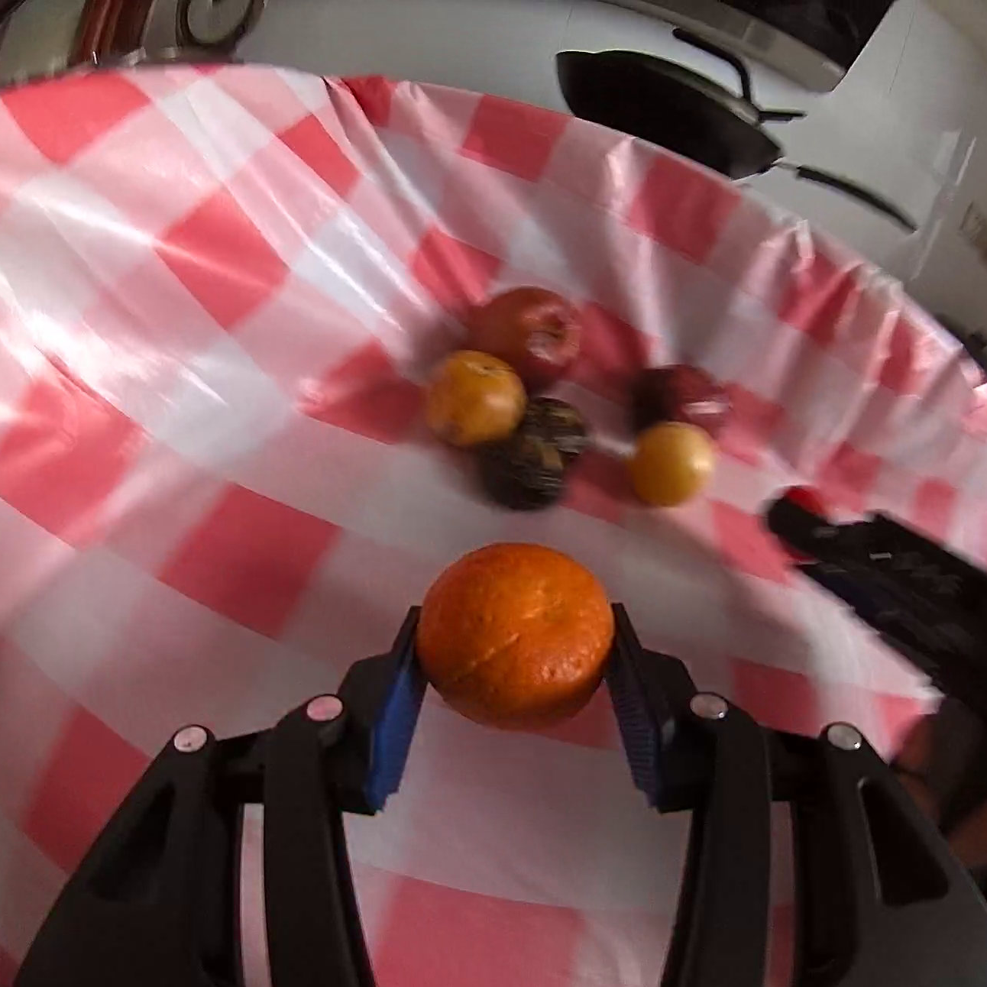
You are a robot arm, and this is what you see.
[request] To touch the orange fruit at (514, 635), would the camera have to travel farther than the apple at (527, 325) is from it?
[reply] no
[request] Would lifting the wrinkled red fruit at (684, 394) straight up in the picture leave it on the left side of the image?
[reply] no
[request] A shout from the camera bounces off each object. Which of the orange fruit at (514, 635) or the apple sends its echo back quicker?
[reply] the orange fruit
[request] If you edit the photo so the apple and the wrinkled red fruit at (684, 394) trade places, would the apple then be on the right or left of the wrinkled red fruit at (684, 394)?
[reply] right
